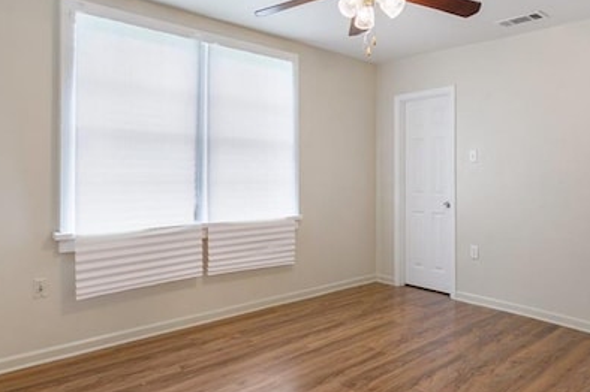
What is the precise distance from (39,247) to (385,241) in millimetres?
3608

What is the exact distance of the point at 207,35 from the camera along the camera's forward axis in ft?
12.1

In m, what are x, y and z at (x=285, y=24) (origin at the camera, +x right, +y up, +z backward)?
(-0.09, 1.53, -3.83)

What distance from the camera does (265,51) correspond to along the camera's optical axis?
163 inches

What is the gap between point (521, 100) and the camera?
3.99m

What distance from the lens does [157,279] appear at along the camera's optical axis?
11.4 ft

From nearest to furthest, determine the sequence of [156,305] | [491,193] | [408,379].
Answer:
1. [408,379]
2. [156,305]
3. [491,193]

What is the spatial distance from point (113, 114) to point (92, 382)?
1802mm

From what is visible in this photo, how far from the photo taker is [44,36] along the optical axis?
2959 mm

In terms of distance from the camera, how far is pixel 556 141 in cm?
377

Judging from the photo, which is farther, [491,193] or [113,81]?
[491,193]

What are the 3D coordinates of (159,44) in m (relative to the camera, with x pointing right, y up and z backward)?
(-1.07, 1.20, -3.43)

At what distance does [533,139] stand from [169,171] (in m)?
3.22

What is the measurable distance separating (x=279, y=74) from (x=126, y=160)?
176 cm

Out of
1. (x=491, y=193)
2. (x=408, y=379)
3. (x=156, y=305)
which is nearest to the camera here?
(x=408, y=379)

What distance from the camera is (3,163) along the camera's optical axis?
2.84 meters

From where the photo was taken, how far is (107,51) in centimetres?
318

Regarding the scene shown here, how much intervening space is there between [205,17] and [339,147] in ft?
6.56

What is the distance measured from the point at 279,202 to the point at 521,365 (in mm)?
2426

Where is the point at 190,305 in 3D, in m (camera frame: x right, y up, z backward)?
(-0.87, -0.92, -3.74)

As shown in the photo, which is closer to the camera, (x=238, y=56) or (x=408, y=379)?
(x=408, y=379)

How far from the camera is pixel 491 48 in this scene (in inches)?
164

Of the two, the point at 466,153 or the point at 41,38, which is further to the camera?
the point at 466,153
